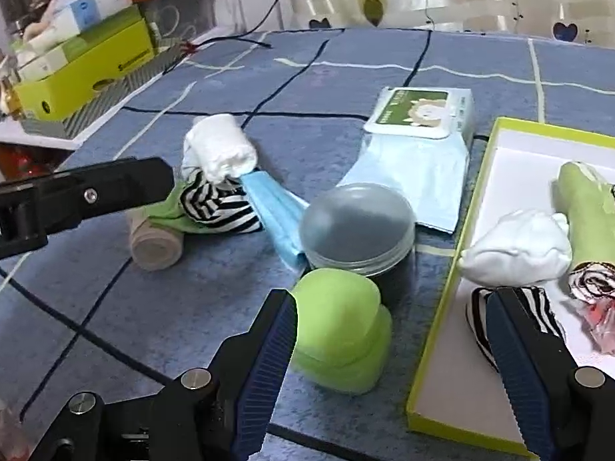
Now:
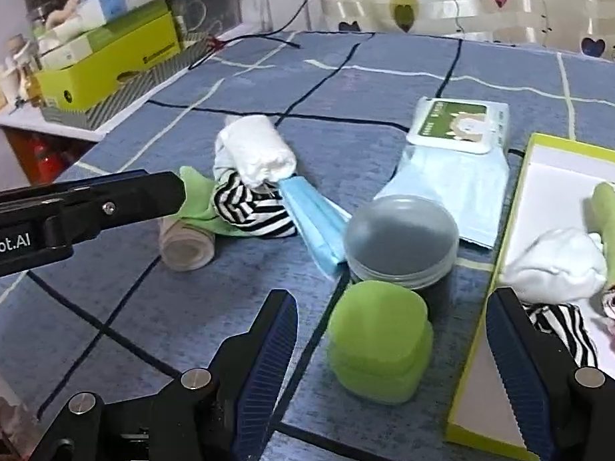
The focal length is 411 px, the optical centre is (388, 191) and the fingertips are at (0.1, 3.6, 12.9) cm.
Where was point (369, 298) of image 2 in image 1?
[325, 287]
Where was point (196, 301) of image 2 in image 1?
[166, 299]
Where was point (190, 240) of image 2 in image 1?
[159, 239]
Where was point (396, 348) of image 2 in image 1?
[354, 336]
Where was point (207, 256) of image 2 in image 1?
[176, 255]
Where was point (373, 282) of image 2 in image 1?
[328, 270]
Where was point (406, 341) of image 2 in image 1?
[363, 329]
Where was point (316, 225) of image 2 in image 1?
[276, 218]
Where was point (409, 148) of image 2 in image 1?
[367, 136]
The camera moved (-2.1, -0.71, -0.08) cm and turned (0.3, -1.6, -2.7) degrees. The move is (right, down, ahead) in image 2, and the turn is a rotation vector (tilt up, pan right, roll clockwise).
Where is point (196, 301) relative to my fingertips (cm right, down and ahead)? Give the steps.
Same point in image 1: (166, 299)
Lens distortion: too large to triangulate
Depth ≈ 28.0 cm
Right of the camera ≈ -14.6 cm
Down from the camera ≈ 8.4 cm
Offset = (right, down, depth) − fingertips = (-14.6, 8.4, 28.0) − (0.1, 3.6, 12.9) = (-14.7, 4.8, 15.1) cm
Would closing now pinch that exact spot? no
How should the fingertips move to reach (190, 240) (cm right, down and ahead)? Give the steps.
Same point in image 1: (159, 239)
Lens distortion: too large to triangulate
Depth ≈ 28.7 cm
Right of the camera ≈ -15.1 cm
Down from the camera ≈ 3.7 cm
Offset = (right, down, depth) − fingertips = (-15.1, 3.7, 28.7) − (0.1, 3.6, 12.9) = (-15.2, 0.1, 15.8) cm
Would closing now pinch that exact spot? no
